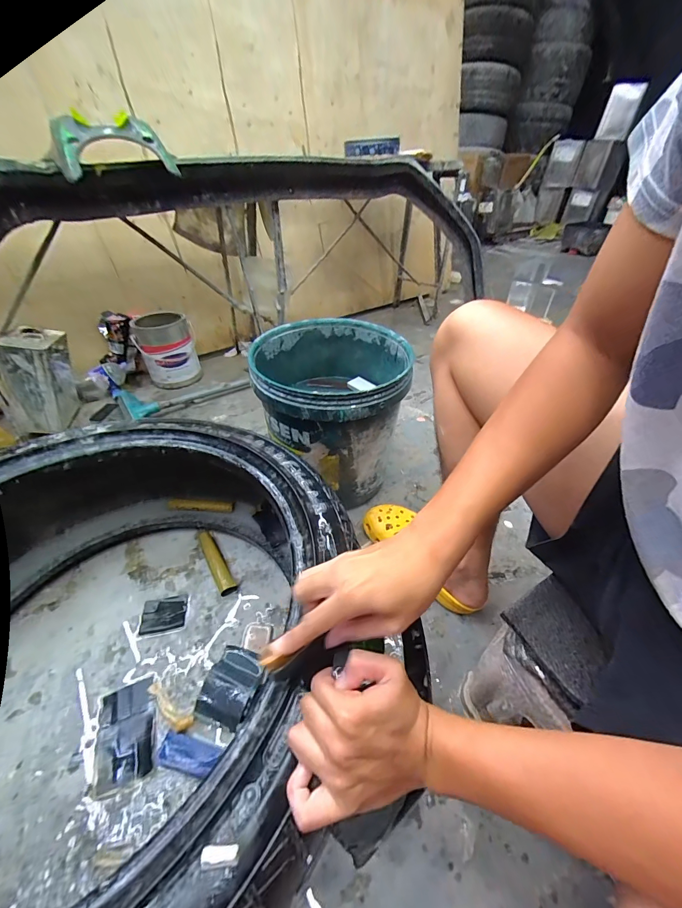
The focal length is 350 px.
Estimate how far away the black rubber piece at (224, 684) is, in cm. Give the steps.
Endpoints: (249, 650), (214, 722)
Real span: about 11.7 cm
Apparent span = sqrt((249 - 214)^2 + (722 - 650)^2) = 80 px
Depth = focal length * real span / apparent span = 350 * 11.7 / 80 = 51.2 cm
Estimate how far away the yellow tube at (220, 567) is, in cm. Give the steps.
Endpoints: (201, 531), (230, 593)
Real span: about 13.4 cm
Apparent span = sqrt((230 - 201)^2 + (593 - 531)^2) = 68 px
Depth = focal length * real span / apparent span = 350 * 13.4 / 68 = 69.0 cm
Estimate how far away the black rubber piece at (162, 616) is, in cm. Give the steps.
Endpoints: (140, 620), (187, 611)
Real span: about 8.1 cm
Apparent span = sqrt((187 - 140)^2 + (620 - 611)^2) = 48 px
Depth = focal length * real span / apparent span = 350 * 8.1 / 48 = 59.1 cm
